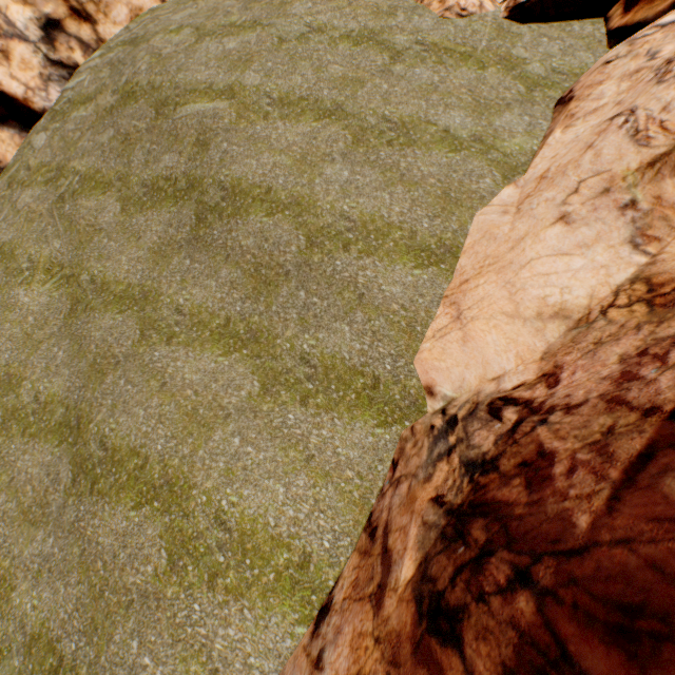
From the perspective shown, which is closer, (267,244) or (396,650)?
(396,650)

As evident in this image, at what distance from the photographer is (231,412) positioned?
6.21 m

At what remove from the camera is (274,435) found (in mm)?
5926

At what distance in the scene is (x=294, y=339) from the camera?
673cm

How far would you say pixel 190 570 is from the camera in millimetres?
5129

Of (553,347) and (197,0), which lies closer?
(553,347)

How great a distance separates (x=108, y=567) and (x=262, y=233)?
6.66 meters

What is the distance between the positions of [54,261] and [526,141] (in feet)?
42.8

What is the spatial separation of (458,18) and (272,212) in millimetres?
8015

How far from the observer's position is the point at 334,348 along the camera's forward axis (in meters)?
6.51

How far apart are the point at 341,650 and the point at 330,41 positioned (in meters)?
13.4

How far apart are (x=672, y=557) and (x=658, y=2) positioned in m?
12.2

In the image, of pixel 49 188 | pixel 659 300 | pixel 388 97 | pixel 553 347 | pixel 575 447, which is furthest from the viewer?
pixel 49 188

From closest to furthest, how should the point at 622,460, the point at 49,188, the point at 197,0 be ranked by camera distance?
1. the point at 622,460
2. the point at 49,188
3. the point at 197,0

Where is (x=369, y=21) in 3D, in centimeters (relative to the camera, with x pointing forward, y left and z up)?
(983, -94, 920)

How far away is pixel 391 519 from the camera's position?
475 centimetres

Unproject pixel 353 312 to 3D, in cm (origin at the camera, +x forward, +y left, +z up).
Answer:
(655, -32, 48)

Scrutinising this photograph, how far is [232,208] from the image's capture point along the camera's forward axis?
793 centimetres

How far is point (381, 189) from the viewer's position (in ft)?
24.3

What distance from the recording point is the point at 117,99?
11289 millimetres

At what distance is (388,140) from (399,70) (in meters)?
2.60

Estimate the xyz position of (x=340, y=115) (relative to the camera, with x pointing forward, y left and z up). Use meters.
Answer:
(8.44, -0.07, 5.55)

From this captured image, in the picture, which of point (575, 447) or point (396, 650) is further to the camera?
point (396, 650)
